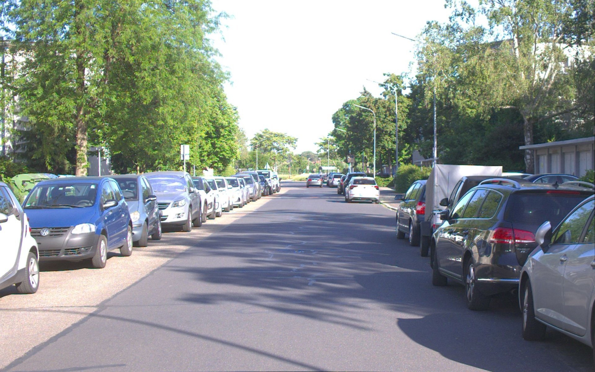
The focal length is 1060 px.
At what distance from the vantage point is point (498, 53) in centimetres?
5434

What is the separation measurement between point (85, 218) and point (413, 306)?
723 cm

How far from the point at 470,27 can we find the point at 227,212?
27347 millimetres

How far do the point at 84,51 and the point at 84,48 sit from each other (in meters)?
0.18

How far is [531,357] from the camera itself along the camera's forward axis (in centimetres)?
902

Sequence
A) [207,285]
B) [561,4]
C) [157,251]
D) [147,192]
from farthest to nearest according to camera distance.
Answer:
[561,4] → [147,192] → [157,251] → [207,285]

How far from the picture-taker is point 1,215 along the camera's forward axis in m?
12.9

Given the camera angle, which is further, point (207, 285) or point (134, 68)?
point (134, 68)

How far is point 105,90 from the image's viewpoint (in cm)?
5476

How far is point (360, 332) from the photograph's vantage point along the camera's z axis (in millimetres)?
10254

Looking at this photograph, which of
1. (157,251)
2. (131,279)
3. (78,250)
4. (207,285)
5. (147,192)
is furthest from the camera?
(147,192)

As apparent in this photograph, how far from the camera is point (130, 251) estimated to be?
70.9 feet

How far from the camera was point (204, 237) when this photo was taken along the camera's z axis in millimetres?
25157

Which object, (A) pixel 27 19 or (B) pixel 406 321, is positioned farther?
(A) pixel 27 19

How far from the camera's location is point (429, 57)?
55.1m

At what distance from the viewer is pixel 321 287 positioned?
559 inches

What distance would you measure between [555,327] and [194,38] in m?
48.5

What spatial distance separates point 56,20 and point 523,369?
4760 centimetres

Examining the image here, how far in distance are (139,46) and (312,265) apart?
121 feet

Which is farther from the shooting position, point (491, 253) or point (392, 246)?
point (392, 246)

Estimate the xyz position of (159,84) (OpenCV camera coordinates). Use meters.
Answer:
(-7.09, -5.08, 55.40)

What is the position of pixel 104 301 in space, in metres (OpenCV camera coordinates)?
(-2.35, 1.46, 13.09)

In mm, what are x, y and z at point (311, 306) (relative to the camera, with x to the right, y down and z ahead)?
(189, 1402, 12115)
